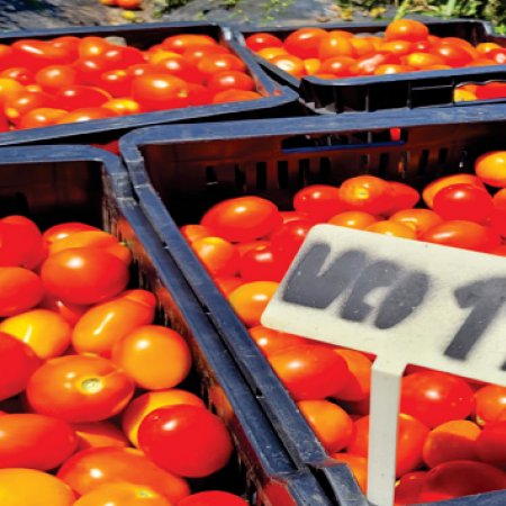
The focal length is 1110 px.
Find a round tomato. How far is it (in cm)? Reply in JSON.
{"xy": [186, 440], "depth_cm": 63.1}
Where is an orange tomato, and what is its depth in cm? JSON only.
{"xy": [151, 406], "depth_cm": 69.6}
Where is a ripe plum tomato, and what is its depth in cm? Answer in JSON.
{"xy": [119, 471], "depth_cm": 63.3}
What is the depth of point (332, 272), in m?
0.540
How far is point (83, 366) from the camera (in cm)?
69.3
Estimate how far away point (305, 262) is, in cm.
55.0
